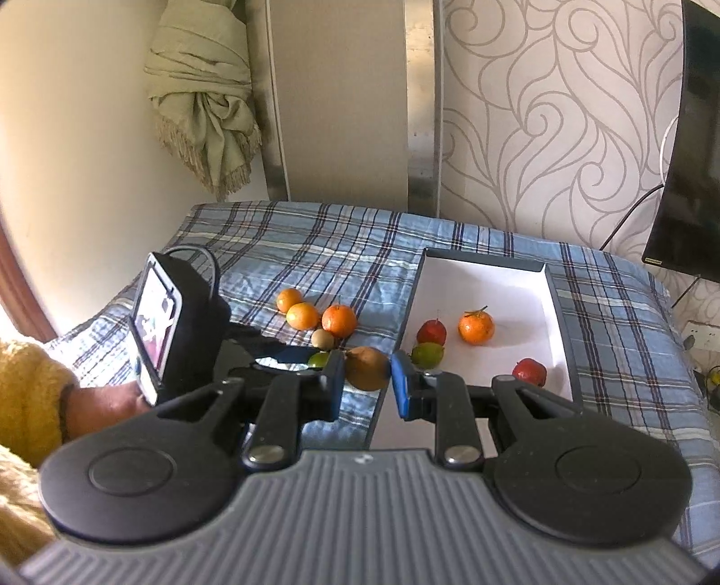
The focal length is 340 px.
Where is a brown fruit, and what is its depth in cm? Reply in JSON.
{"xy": [367, 369], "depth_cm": 13.3}
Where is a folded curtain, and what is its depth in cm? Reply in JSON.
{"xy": [203, 99], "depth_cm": 55.1}
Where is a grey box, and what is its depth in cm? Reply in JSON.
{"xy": [558, 315], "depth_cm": 33.2}
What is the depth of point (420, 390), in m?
0.097
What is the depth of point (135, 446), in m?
0.049
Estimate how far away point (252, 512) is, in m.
0.040
